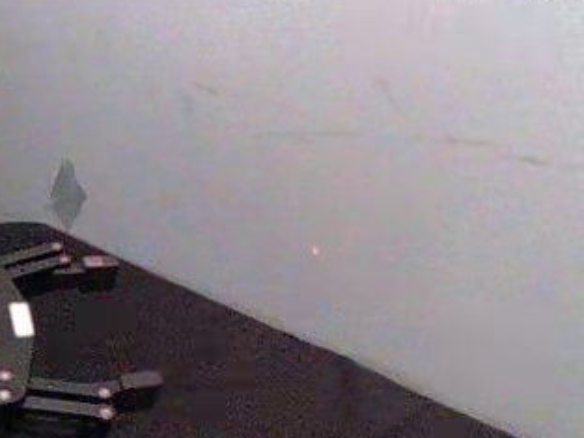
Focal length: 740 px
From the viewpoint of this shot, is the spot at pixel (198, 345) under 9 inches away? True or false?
false
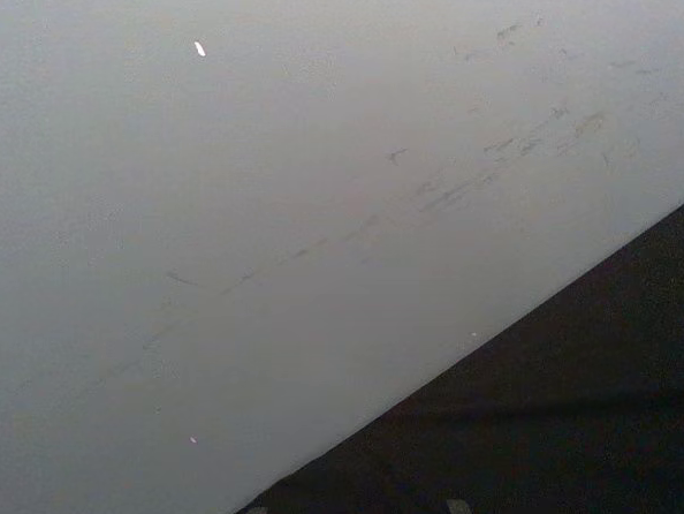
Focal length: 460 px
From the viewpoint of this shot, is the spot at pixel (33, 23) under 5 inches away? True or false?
false
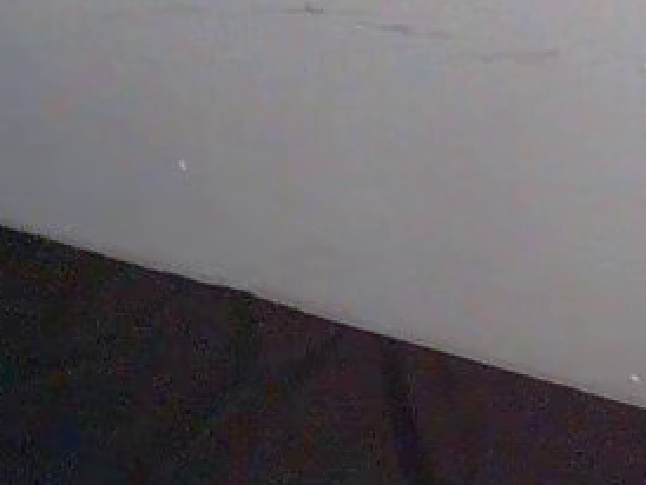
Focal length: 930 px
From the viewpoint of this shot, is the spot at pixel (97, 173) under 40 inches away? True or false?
true
